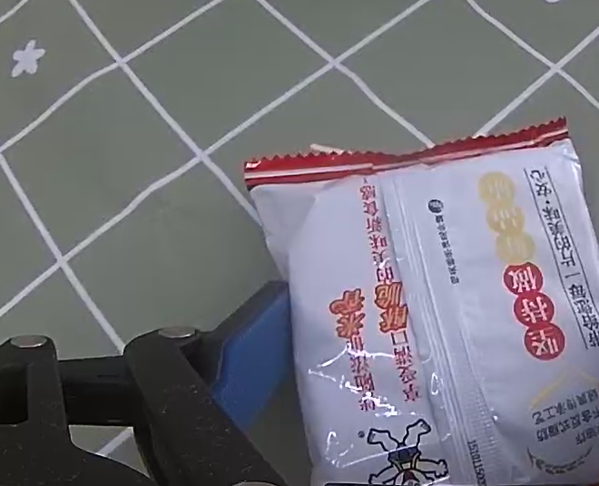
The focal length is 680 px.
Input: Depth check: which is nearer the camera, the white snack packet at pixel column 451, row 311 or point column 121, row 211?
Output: The white snack packet at pixel column 451, row 311, it seems.
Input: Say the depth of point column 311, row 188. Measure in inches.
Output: Looks like 6.1 inches.
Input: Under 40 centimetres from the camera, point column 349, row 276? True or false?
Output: True
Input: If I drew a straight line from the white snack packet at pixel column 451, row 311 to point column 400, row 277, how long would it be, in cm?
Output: It's about 1.3 centimetres.
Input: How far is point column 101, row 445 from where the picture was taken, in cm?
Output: It's about 15.5 centimetres away.
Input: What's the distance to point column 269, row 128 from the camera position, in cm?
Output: About 19.5 centimetres from the camera.
